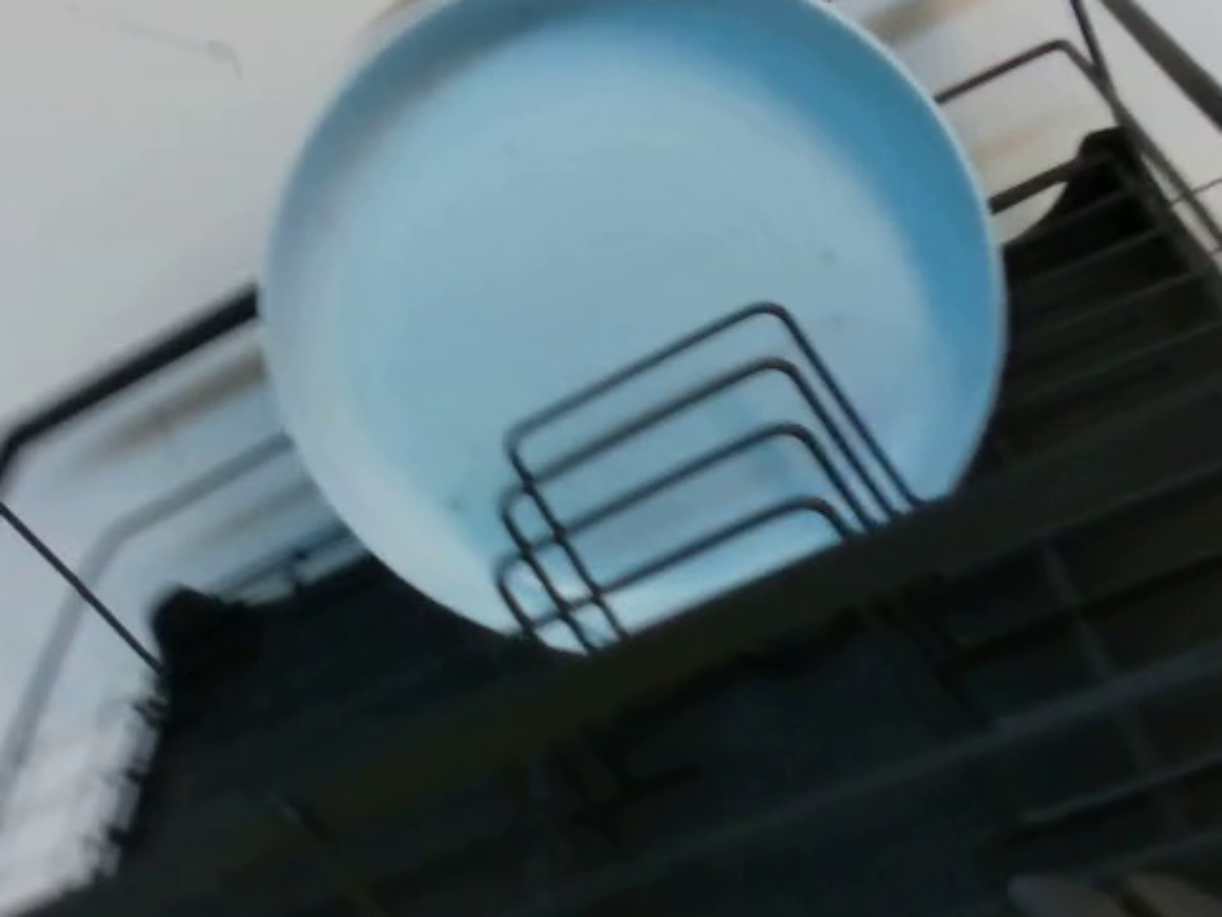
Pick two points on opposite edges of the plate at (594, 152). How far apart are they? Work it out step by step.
Actual size ≈ 19.6 cm
Edges: (287, 420), (944, 128)
Size in pixels = √((944 - 287)² + (420 - 128)²) = 719 px
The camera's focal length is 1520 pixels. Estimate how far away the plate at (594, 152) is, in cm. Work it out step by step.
Distance from the camera = focal length × actual size / size in pixels = 1520 × 19.6 / 719 = 41.4 cm
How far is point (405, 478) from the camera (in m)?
0.458
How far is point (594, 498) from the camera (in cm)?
44.7
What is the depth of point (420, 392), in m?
0.451
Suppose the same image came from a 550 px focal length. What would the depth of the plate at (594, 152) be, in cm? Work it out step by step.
Distance from the camera = focal length × actual size / size in pixels = 550 × 19.6 / 719 = 15.0 cm
